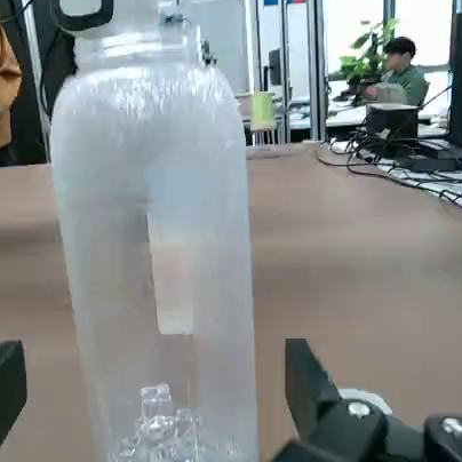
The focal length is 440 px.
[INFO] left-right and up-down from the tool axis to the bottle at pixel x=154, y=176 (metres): 0.003 to the left / 0.057 up
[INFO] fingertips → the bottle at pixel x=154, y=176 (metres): 0.062
